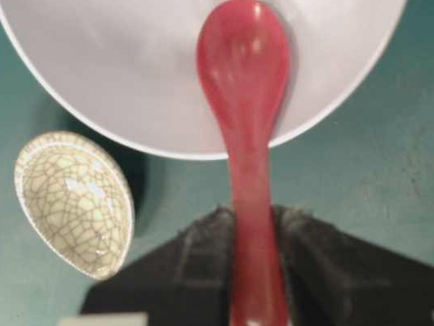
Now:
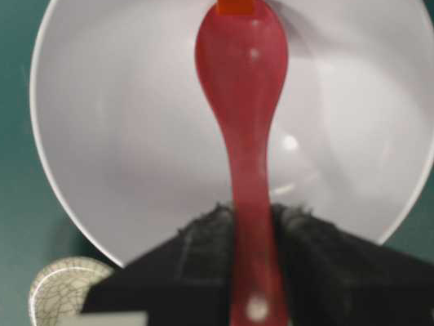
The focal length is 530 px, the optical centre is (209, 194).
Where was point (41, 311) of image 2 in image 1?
[28, 190]
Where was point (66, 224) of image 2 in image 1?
[48, 101]
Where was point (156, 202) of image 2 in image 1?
[131, 64]
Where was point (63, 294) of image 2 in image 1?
[49, 174]
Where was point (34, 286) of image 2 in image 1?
[19, 164]
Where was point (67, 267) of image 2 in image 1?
[49, 143]
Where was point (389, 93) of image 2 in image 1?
out of view
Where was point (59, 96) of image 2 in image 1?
out of view
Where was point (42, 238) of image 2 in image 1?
[25, 119]
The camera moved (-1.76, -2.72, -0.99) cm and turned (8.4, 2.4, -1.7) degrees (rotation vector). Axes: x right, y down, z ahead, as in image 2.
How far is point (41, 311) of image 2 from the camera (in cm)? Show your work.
Match in image 1: (28, 190)
Lens distortion: small
Corrected for the turn = (28, 190) rotated by (-8.4, -2.4, 1.7) degrees = (0, 263)
Disparity in y = 263 - 311 = -48 px
Pixels from centre = 263 - 194 = 69 px
Depth = (focal length * move down - pixels from centre * move ahead) / disparity = (530 * (-2.72) - 69 * (-0.99)) / (-48) = (-1441.6 - (-68.31)) / (-48) = -1373.29 / (-48) = 28.6 cm
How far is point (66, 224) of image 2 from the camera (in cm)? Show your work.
Match in image 1: (48, 101)
Lens distortion: small
Corrected for the turn = (48, 101) rotated by (-8.4, -2.4, 1.7) degrees = (28, 174)
Disparity in y = 174 - 224 = -50 px
Pixels from centre = 174 - 194 = -20 px
Depth = (focal length * move down - pixels from centre * move ahead) / disparity = (530 * (-2.72) - (-20) * (-0.99)) / (-50) = (-1441.6 - 19.8) / (-50) = -1461.4 / (-50) = 29.2 cm
